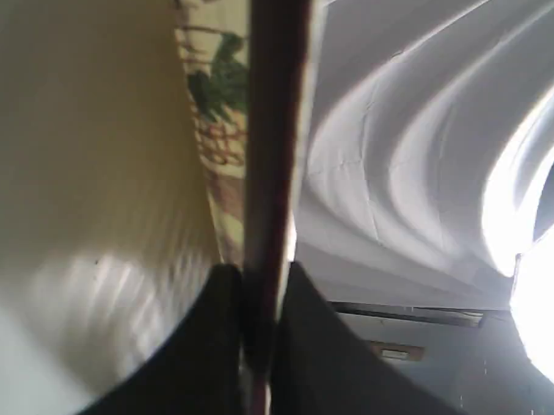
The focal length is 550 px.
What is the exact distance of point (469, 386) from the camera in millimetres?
6033

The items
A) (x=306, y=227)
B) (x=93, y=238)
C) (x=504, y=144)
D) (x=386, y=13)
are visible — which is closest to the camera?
(x=93, y=238)

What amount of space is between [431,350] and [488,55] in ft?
17.195

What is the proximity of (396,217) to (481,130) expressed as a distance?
601 millimetres

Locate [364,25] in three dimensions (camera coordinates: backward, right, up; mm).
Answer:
(-1429, 230, 476)

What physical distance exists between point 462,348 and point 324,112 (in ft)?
16.691

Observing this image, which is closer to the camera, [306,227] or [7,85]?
[7,85]

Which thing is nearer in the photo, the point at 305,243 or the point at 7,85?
the point at 7,85

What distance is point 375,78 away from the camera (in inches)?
62.89

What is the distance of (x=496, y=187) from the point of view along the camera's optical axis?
2068 mm

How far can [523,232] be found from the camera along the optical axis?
8.216 ft

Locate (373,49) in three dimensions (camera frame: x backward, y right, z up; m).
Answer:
(-1.499, 0.263, 0.432)

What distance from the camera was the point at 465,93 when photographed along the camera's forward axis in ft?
5.432

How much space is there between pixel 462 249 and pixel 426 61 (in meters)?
1.183

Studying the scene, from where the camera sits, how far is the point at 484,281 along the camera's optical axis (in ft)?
9.040

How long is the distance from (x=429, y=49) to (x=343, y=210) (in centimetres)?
90.5

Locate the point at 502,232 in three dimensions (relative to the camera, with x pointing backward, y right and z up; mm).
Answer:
(-2414, 954, -104)

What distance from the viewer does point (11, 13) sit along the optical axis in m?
0.135

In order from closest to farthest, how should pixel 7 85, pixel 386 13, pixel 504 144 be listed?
pixel 7 85
pixel 386 13
pixel 504 144

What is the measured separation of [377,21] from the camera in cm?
141.9

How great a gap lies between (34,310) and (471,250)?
2.519m

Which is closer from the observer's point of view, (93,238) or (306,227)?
(93,238)

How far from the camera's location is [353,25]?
1431 mm
